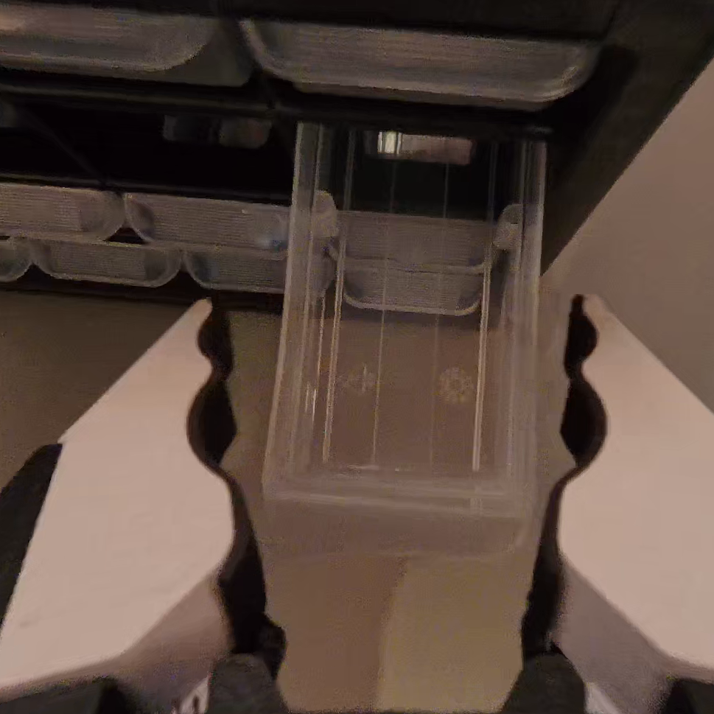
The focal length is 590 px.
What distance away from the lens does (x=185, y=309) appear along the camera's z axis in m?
0.289

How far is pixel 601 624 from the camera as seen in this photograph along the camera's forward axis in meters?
0.066

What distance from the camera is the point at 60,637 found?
0.065 meters

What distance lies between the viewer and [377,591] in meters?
0.260

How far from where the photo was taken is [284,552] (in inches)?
10.47

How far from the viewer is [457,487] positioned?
13.6 cm

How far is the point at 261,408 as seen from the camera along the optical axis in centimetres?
27.7

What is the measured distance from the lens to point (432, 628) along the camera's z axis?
0.255 metres

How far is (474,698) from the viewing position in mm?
249
